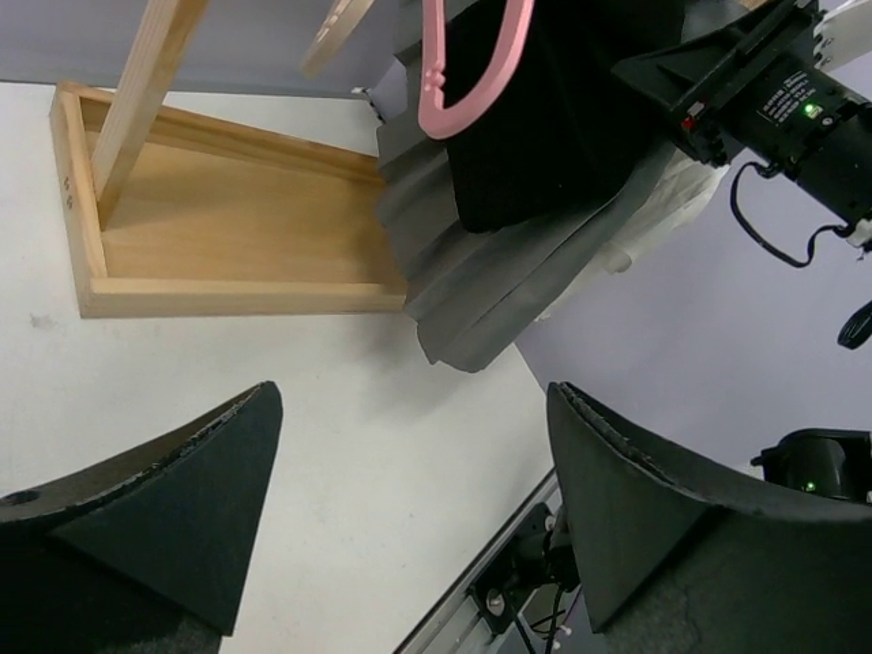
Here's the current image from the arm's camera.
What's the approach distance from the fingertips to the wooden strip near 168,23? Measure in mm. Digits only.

310

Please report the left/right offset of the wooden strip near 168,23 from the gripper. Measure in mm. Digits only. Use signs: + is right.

-181

